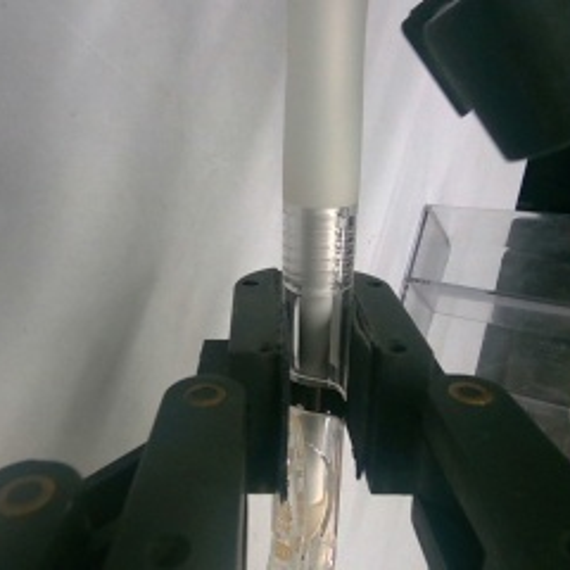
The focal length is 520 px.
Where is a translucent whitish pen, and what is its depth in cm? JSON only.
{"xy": [343, 51], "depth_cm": 8.2}
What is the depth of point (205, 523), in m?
0.049
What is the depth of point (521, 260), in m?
0.231
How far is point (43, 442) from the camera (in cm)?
10.4
